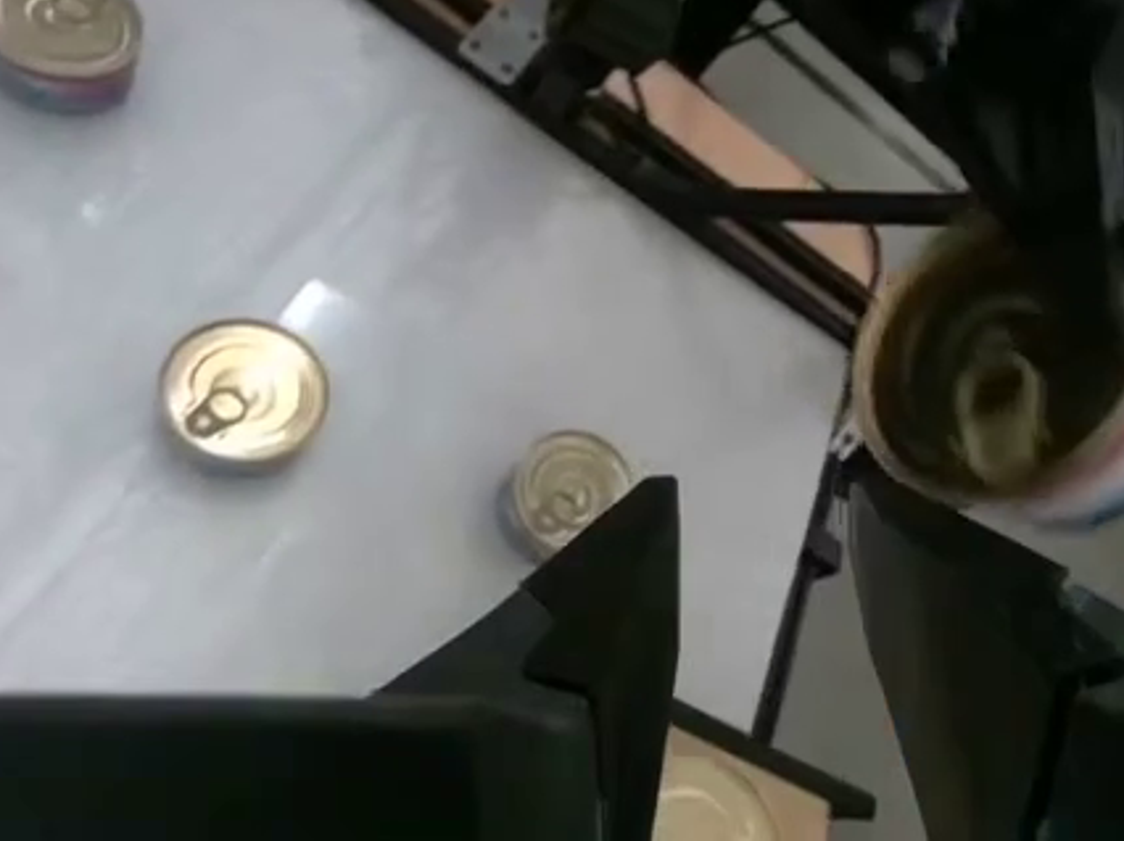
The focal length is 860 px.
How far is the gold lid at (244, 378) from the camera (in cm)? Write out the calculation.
Real size: about 8.2 cm
Edge pixels: (244, 320), (244, 462)
Size in pixels = 462 - 320 = 142 px
Distance = focal length * real size / size in pixels = 860 * 8.2 / 142 = 49.7 cm
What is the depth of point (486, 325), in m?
0.619
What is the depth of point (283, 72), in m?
0.613
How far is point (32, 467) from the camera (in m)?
0.442
